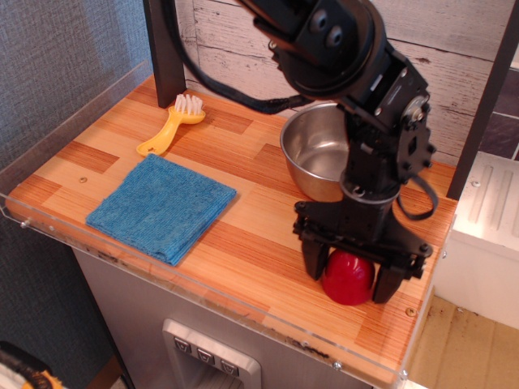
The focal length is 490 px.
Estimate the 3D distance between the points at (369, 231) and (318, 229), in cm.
4.5
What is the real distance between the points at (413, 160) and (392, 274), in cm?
9.3
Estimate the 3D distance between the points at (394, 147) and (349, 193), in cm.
4.1
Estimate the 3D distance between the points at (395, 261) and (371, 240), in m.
0.026
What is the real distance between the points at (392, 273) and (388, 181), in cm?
7.7
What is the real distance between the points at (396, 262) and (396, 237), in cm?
1.8
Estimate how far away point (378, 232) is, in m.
0.344
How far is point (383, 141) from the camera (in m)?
0.304
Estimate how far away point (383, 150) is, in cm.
29.8
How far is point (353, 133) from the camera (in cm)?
31.9
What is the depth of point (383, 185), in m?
0.312
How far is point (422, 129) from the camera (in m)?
0.287
